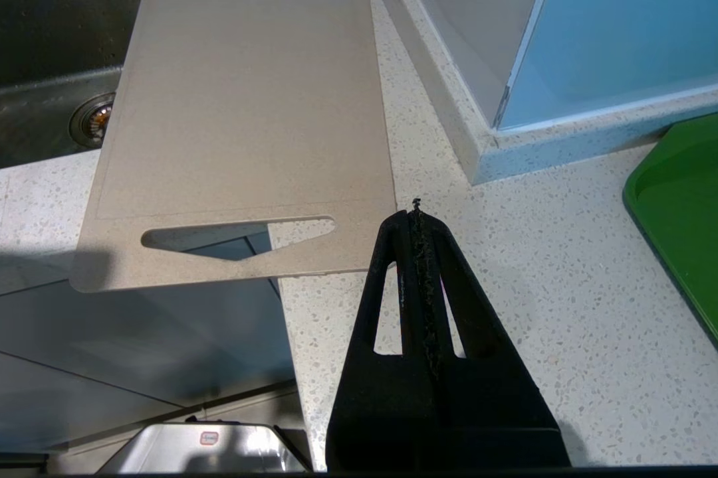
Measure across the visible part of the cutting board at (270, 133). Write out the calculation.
True span ≈ 24.5 cm
Endpoints: (103, 147), (384, 125)
Span in the image = √((384 − 103)² + (147 − 125)²) = 282 px
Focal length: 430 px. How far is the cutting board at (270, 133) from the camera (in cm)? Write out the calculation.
Depth = focal length × true span / span in the image = 430 × 24.5 / 282 = 37.4 cm
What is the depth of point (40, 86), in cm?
71.4
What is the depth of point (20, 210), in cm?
35.0
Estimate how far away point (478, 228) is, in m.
0.333
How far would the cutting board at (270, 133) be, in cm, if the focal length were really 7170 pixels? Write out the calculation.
Depth = focal length × true span / span in the image = 7170 × 24.5 / 282 = 622.9 cm
